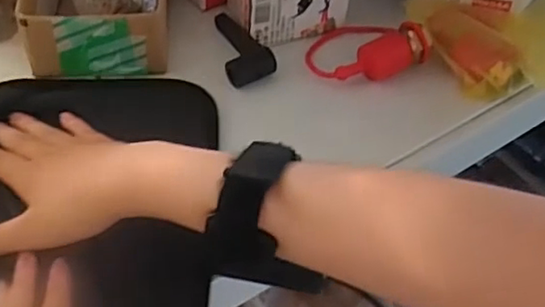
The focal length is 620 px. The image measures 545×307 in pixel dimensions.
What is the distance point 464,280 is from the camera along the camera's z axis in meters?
0.24

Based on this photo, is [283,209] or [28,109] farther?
[28,109]

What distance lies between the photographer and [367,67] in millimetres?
464

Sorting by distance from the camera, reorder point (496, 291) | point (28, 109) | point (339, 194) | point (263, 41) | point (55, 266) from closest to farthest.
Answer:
1. point (496, 291)
2. point (339, 194)
3. point (55, 266)
4. point (28, 109)
5. point (263, 41)

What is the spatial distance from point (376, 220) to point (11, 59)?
0.36m

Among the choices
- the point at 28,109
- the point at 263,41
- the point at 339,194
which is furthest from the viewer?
the point at 263,41

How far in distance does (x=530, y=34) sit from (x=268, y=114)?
20.4 cm

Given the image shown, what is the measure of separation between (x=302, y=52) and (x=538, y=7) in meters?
0.19

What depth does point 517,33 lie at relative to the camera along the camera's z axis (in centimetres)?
48.7

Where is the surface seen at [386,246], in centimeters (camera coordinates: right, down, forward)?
(4.6, 3.8, 25.8)

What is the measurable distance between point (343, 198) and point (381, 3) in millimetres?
297

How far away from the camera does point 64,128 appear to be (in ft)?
1.40

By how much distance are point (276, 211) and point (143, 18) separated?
0.697ft

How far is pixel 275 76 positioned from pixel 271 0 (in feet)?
0.19

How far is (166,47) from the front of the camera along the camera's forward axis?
0.47m

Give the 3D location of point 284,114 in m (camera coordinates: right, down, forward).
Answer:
(0.009, -0.029, 0.468)

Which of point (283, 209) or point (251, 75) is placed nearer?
point (283, 209)

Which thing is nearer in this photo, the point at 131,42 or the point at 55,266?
the point at 55,266

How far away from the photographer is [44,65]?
45.1 cm

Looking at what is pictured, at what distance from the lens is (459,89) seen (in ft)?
1.53

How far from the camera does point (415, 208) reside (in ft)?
0.83

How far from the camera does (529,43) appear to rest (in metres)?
0.47

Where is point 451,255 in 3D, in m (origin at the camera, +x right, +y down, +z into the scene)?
(0.067, 0.038, 0.245)
